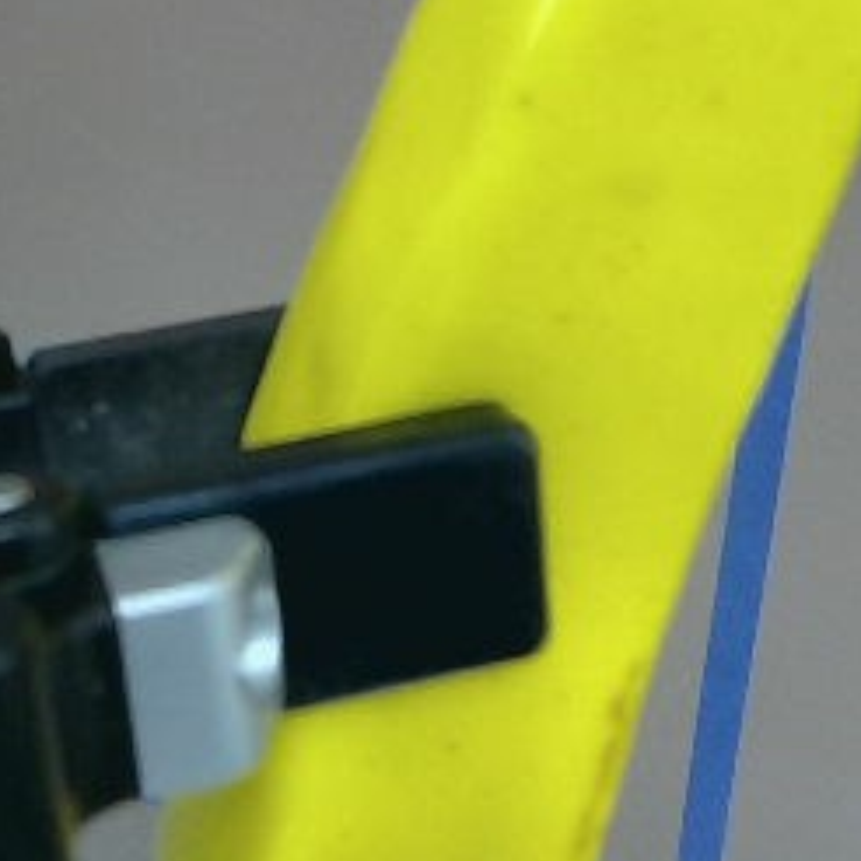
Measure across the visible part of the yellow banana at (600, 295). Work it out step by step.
Real span ≈ 3.3 cm
Edges: (337, 205), (771, 354)
Span in the image = sqrt((771 - 337)^2 + (354 - 205)^2) = 459 px
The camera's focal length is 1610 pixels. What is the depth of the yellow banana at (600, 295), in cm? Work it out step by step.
Depth = focal length * real span / span in the image = 1610 * 3.3 / 459 = 11.6 cm
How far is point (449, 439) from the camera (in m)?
0.106
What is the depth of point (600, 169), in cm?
11.0
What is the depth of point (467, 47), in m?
0.113
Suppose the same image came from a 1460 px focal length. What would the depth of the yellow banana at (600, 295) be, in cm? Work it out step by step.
Depth = focal length * real span / span in the image = 1460 * 3.3 / 459 = 10.5 cm
